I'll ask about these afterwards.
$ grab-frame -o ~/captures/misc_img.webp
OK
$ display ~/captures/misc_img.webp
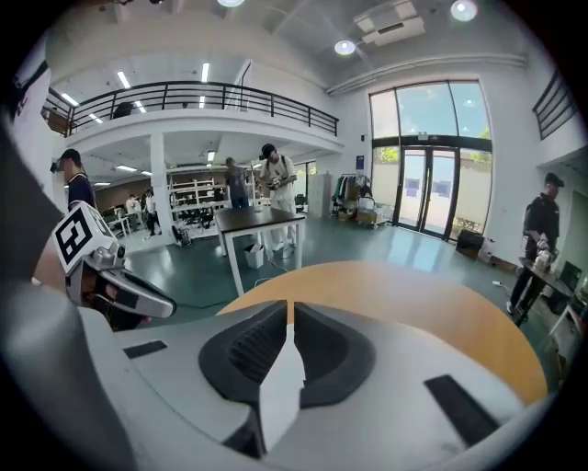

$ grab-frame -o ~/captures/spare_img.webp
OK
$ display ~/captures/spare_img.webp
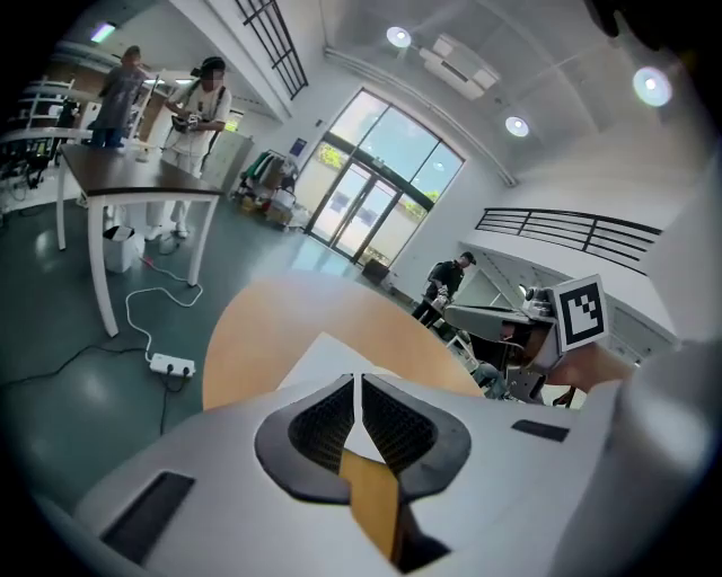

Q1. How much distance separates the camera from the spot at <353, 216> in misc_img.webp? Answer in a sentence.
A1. Looking through the camera, the spot at <353, 216> in misc_img.webp is about 4.17 m away.

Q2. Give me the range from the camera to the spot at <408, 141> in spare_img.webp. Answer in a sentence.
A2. As far as I can tell, the spot at <408, 141> in spare_img.webp is 3.44 m from the camera.

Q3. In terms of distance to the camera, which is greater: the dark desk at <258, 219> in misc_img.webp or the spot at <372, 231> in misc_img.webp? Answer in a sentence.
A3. Comparing the spot at <372, 231> in misc_img.webp and the dark desk at <258, 219> in misc_img.webp, the more distant object is the spot at <372, 231> in misc_img.webp.

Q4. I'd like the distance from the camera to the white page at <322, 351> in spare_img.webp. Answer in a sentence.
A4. Looking through the camera, the white page at <322, 351> in spare_img.webp is about 0.35 m away.

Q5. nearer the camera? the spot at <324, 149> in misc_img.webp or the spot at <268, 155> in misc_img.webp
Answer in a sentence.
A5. Of the spot at <324, 149> in misc_img.webp and the spot at <268, 155> in misc_img.webp, the camera is closer to the spot at <268, 155> in misc_img.webp.

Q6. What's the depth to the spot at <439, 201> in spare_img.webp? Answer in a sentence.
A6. The scene depth at the spot at <439, 201> in spare_img.webp is 3.87 m.

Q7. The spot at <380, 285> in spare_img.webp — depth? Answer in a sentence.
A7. Relative to the camera, the spot at <380, 285> in spare_img.webp sits at a depth of 4.50 m.

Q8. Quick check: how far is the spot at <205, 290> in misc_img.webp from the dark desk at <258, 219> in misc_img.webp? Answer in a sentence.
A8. Measured point to point, the spot at <205, 290> in misc_img.webp and the dark desk at <258, 219> in misc_img.webp are 1.02 m apart.

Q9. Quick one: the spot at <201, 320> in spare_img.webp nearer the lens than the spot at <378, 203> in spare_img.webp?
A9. Yes

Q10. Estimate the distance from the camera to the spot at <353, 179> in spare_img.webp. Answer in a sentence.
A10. In camera coordinates, the spot at <353, 179> in spare_img.webp has a depth of 3.90 m.

